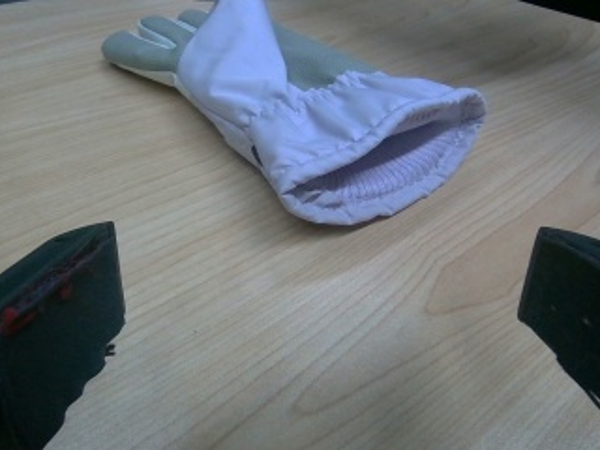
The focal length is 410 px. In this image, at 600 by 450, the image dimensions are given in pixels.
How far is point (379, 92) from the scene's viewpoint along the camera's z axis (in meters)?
0.188

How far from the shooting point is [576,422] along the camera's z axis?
122 mm

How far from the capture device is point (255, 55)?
0.680ft

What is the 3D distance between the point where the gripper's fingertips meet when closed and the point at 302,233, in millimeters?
60

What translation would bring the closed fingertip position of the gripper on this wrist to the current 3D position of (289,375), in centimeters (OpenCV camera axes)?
(-0.8, 4.0, 1.4)

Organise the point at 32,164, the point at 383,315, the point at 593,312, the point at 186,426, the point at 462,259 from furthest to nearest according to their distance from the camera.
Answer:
1. the point at 32,164
2. the point at 462,259
3. the point at 383,315
4. the point at 186,426
5. the point at 593,312

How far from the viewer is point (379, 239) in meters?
0.173

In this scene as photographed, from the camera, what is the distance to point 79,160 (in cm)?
20.5

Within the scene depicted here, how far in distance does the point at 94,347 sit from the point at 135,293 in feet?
0.253

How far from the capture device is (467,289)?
0.156 metres

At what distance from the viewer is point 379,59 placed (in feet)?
1.012

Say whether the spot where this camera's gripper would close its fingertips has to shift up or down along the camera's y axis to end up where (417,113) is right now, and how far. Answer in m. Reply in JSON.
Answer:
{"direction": "up", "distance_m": 0.055}

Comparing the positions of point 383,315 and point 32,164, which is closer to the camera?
point 383,315

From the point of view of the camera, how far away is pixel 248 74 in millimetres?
200

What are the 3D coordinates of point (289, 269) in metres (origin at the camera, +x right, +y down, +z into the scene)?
(-0.004, 0.017, 0.159)

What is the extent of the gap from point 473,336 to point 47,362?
0.128 m

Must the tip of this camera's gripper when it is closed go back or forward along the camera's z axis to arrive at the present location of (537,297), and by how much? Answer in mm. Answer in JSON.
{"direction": "back", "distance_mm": 28}

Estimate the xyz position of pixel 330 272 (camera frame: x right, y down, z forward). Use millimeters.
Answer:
(12, 19, 159)

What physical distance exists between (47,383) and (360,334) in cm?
10.0

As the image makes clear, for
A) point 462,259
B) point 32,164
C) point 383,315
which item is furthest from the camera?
point 32,164

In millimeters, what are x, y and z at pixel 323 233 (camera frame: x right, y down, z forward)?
(10, 4, 174)

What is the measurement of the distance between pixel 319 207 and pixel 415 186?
0.053m

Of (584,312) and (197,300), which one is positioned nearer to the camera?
(584,312)

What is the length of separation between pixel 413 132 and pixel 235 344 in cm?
13.1

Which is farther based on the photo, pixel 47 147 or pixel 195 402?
pixel 47 147

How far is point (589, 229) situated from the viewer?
0.598ft

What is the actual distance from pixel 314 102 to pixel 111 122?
0.125m
